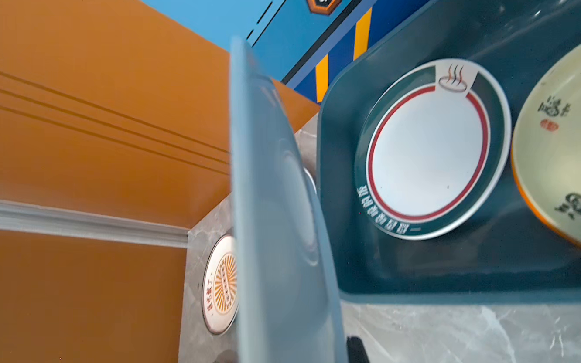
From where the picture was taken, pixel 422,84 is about 307 millimeters away.
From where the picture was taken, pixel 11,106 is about 489 millimeters away.
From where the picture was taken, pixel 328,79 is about 463 millimeters away.
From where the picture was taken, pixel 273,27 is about 391 millimeters away.
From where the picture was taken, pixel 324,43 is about 410 millimeters away.
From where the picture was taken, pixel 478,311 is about 235 millimeters away.
